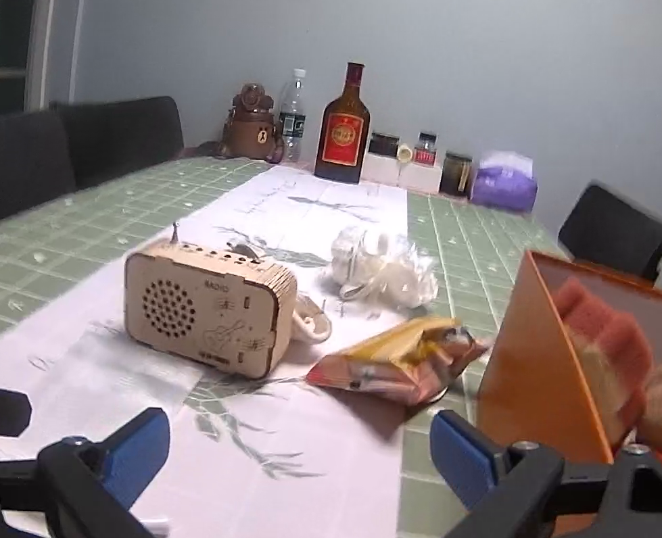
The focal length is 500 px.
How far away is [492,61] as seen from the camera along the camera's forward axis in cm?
109.0

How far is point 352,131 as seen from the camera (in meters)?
1.020

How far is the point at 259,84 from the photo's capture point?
111.8cm

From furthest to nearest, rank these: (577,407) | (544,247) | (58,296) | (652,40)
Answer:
1. (652,40)
2. (544,247)
3. (58,296)
4. (577,407)

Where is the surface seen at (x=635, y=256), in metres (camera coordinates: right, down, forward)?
(0.474, -0.025, 0.686)

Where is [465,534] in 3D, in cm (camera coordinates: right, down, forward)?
(2.0, 3.8, 6.4)

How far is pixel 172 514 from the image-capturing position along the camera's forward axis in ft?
0.709

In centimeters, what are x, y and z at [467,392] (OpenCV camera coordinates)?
(10.5, 9.3, 36.9)

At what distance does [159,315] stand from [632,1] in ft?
4.252

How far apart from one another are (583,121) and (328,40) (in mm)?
647

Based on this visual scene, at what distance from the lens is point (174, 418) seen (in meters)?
0.284

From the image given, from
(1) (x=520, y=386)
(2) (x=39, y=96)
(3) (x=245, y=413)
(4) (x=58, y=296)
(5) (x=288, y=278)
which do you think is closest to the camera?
(1) (x=520, y=386)

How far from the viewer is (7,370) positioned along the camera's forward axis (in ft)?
0.941

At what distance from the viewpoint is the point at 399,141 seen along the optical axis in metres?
1.133

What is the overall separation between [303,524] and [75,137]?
28.17 inches

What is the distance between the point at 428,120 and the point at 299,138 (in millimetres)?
308

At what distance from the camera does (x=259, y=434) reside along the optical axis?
0.286m

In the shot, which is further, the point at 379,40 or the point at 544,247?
the point at 379,40

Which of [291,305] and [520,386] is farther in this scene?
[291,305]

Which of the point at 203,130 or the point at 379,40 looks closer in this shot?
the point at 379,40

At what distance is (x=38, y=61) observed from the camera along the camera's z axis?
120.9 centimetres

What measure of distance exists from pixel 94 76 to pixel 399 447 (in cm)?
132.3

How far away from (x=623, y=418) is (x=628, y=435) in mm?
24
